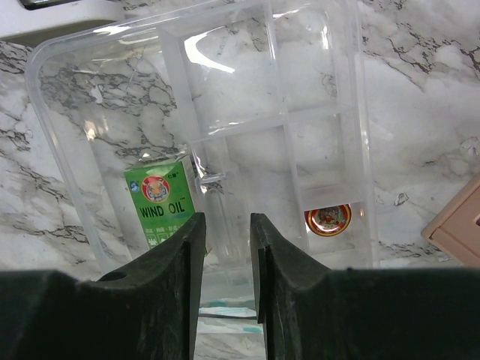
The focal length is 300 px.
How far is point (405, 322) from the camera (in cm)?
3.1
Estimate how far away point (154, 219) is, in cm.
16.0
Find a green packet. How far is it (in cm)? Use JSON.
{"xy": [162, 189], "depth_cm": 15.3}
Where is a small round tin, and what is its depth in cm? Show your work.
Position in the image: (327, 221)
Edge pixels: (308, 225), (350, 218)
Size in the image = √((350 − 308)² + (225 − 218)²) = 43 px
Real size ≈ 2.4 cm
Distance from the camera = focal length × real size ÷ size in the image = 300 × 2.4 ÷ 43 = 16.7 cm
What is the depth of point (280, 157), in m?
0.169
